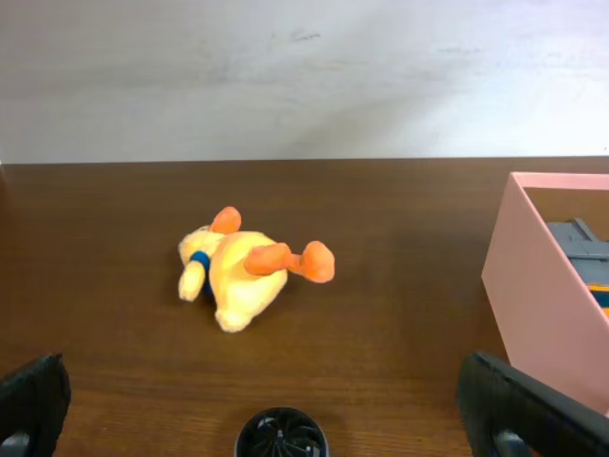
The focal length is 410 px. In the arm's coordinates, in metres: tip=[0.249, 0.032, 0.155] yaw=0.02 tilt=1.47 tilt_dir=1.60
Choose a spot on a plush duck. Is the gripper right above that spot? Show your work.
Plush duck: pixel (236, 262)
Going straight down, the gripper lands: below the image
Gap right in the image ~ -0.030 m
Gap up in the image ~ 0.195 m
Image right, in the arm's axes = (cos(yaw), sin(yaw)) = (cos(0.02), sin(0.02)) = (1.000, 0.020)
Image up, in the arm's axes = (-sin(yaw), cos(yaw)) = (-0.020, 1.000)
Move = gap right * image right + gap up * image up = -0.030 * (1.000, 0.020) + 0.195 * (-0.020, 1.000) = (-0.034, 0.194) m
Target = tip + move = (0.249, 0.032) + (-0.034, 0.194) = (0.215, 0.226) m
Distance to move = sqrt((-0.034)**2 + 0.194**2) = 0.197 m
Lined up (within 0.02 m)? 0.197 >= 0.02, so no
